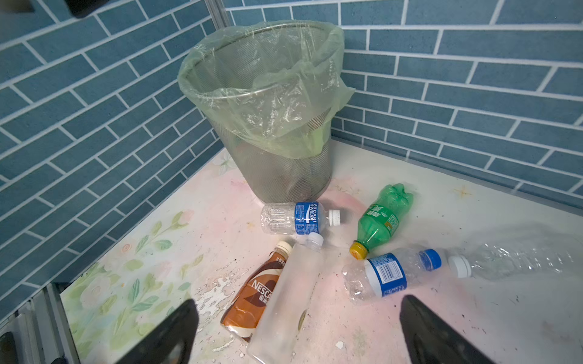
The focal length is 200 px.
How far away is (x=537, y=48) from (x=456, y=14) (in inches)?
4.65

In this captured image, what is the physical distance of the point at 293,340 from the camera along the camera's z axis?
0.306 m

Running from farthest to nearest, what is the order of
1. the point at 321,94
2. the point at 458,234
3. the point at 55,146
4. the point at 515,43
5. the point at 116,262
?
the point at 116,262 → the point at 55,146 → the point at 458,234 → the point at 515,43 → the point at 321,94

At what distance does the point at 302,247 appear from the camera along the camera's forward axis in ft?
1.255

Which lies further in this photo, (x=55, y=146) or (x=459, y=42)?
(x=55, y=146)

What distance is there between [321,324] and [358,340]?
6.1 centimetres

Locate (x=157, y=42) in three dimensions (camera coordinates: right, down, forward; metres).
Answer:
(-0.348, -0.346, 0.512)

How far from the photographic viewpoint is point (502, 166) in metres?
0.420

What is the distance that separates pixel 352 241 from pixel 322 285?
10.0 cm

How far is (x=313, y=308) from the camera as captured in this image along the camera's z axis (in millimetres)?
363

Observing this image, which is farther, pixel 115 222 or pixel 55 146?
pixel 115 222

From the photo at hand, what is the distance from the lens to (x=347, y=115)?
1.875ft

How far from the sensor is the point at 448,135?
44.4cm

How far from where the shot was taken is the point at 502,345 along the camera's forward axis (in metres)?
0.287

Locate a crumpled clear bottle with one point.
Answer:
(519, 258)

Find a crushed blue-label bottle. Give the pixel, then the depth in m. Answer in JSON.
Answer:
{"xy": [387, 276], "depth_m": 0.316}

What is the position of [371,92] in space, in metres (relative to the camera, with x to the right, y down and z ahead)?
(0.178, -0.216, 0.484)

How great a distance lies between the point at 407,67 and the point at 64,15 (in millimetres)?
660

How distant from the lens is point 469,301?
32.4 centimetres
